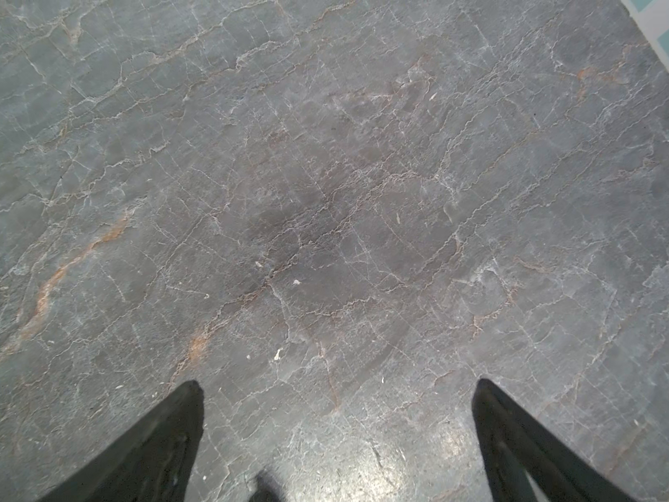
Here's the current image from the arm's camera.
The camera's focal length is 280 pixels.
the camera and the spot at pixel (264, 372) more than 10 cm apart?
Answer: Yes.
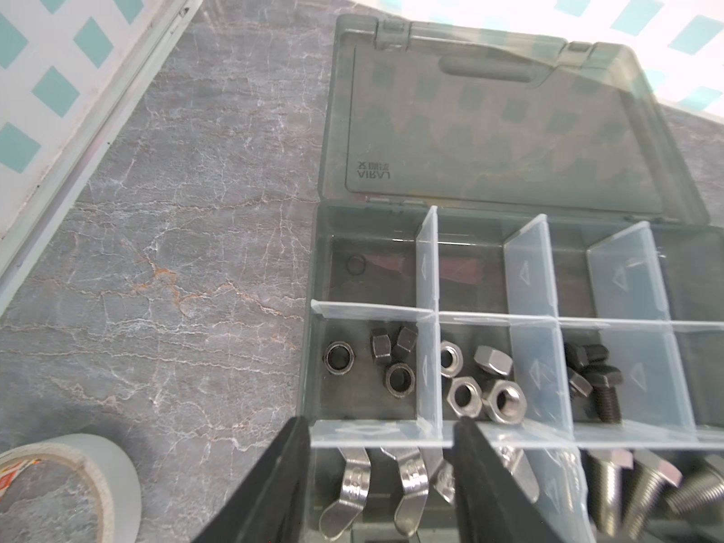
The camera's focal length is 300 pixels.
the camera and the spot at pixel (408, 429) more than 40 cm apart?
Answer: No.
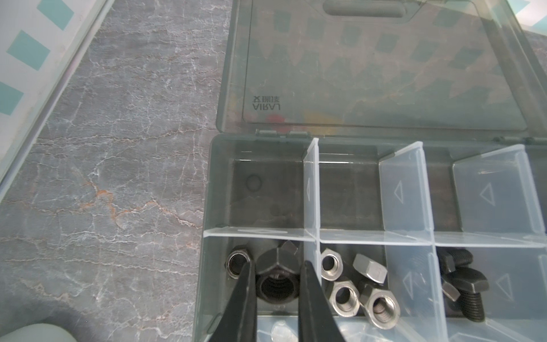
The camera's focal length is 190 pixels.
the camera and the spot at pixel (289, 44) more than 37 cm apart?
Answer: No.
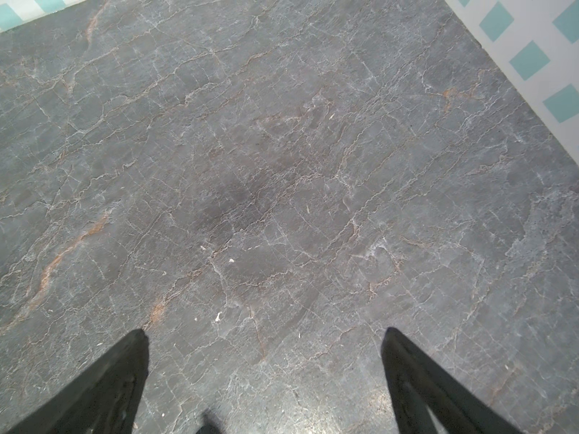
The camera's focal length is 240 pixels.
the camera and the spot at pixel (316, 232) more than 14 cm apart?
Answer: Yes.
